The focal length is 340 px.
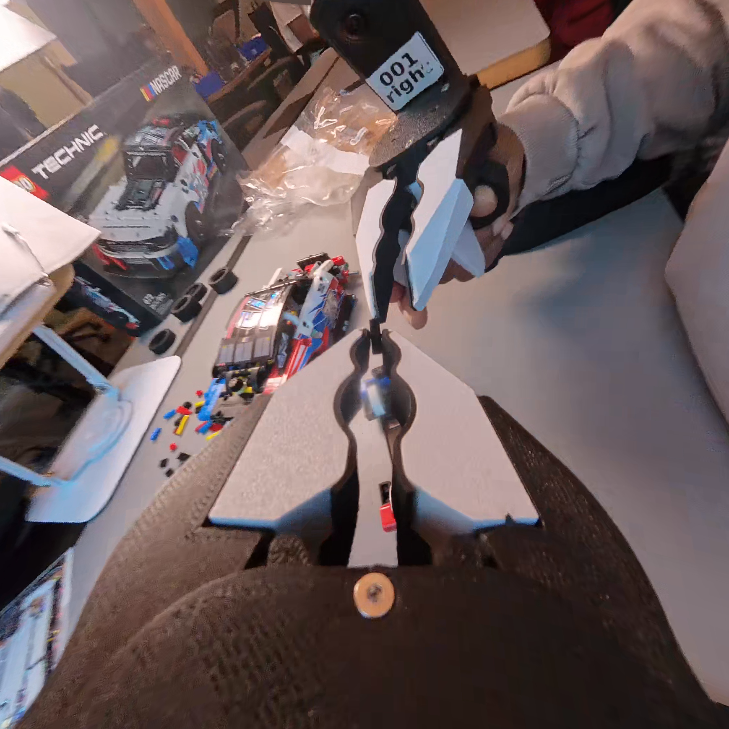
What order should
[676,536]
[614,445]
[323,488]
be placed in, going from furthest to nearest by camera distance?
1. [614,445]
2. [676,536]
3. [323,488]

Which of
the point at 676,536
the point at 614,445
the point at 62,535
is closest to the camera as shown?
the point at 676,536

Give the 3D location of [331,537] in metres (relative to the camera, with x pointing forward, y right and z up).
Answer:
(0.241, -0.023, -0.123)

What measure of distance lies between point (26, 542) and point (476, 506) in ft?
1.850

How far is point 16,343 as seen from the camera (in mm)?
373

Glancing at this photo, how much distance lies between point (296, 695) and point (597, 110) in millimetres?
344

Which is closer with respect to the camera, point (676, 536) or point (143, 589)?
point (143, 589)

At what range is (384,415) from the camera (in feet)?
0.923

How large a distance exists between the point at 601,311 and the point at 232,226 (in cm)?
67.1

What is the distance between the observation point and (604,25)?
31.87 inches

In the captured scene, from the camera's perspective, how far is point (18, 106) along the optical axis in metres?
0.471

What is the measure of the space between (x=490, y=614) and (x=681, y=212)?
36.9 cm

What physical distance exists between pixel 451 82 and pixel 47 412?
2.962 metres

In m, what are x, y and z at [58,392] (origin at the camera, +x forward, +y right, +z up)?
(1.700, -1.481, -0.137)

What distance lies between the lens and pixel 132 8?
10.490ft

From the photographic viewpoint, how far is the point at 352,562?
0.227 meters

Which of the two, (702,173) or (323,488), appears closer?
(323,488)

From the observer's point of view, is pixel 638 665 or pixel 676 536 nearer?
pixel 638 665

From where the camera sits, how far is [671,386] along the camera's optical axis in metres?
0.200

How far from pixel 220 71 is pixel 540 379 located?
12.050 feet

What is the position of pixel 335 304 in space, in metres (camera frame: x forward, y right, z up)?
(0.374, -0.031, 0.066)

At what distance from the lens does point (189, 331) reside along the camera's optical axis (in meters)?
0.540

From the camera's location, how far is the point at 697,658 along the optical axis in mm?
138
